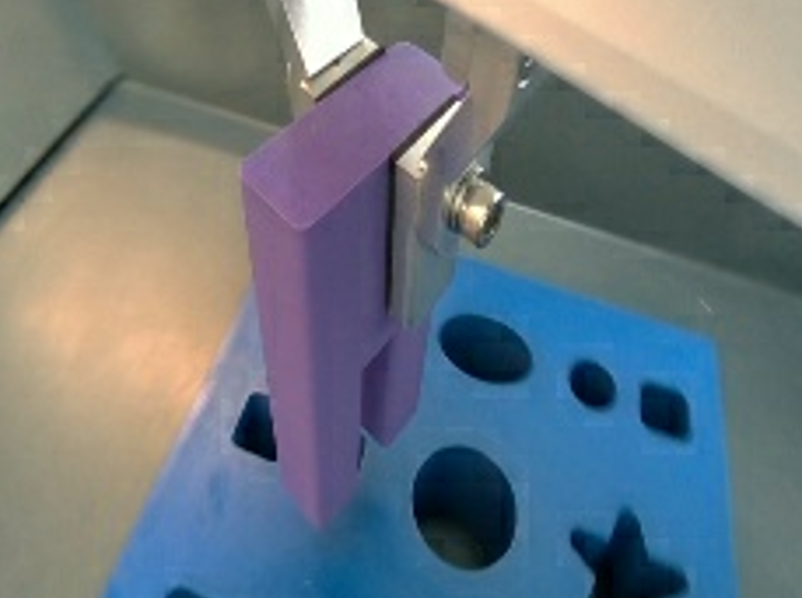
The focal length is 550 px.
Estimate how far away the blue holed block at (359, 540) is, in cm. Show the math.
Real size ≈ 23.9 cm
Edges: (134, 540), (730, 540)
Size in pixels = 730 - 134 = 596 px
Distance = focal length × real size / size in pixels = 550 × 23.9 / 596 = 22.1 cm
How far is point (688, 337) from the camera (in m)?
0.272
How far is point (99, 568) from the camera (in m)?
0.257
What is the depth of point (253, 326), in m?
0.265
